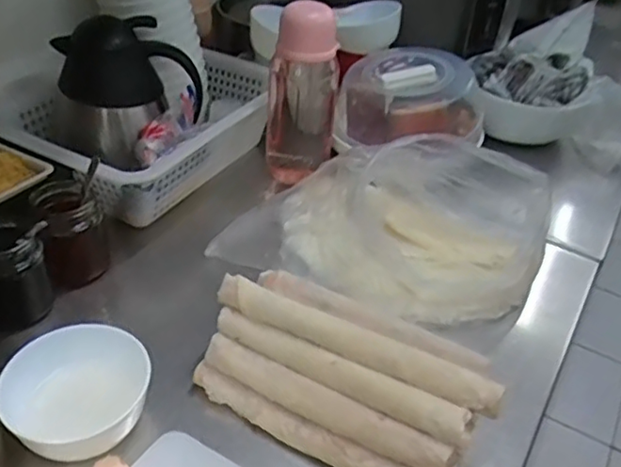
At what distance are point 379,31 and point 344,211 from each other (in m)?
0.41

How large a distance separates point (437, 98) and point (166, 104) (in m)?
0.34

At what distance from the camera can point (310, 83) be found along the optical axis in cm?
69.8

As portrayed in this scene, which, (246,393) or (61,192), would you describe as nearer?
(246,393)

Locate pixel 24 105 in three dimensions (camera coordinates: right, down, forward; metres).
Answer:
(-0.369, -0.165, 0.794)

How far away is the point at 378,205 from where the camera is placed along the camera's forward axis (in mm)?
657

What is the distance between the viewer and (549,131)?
2.926 feet

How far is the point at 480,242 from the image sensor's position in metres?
0.67

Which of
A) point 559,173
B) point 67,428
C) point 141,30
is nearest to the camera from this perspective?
point 67,428

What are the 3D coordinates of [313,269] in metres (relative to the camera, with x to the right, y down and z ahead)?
(0.003, 0.036, 0.612)

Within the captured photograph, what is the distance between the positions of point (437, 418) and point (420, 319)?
0.16 metres

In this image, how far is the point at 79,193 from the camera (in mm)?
598

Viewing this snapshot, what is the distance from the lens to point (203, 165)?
0.71 m

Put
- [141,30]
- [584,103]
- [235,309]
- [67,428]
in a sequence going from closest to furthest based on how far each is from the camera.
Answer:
[67,428], [235,309], [141,30], [584,103]

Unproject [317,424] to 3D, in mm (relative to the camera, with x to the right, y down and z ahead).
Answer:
(5, 143, 463)

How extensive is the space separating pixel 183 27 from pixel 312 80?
18.9cm

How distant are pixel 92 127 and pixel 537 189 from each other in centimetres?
48.2

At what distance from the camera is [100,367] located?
475 mm

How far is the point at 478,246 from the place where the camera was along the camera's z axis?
2.171 feet

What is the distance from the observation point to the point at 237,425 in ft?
1.60

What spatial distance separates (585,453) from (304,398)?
1.44 meters

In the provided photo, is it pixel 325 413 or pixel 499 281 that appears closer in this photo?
pixel 325 413

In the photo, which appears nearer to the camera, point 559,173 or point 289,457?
point 289,457
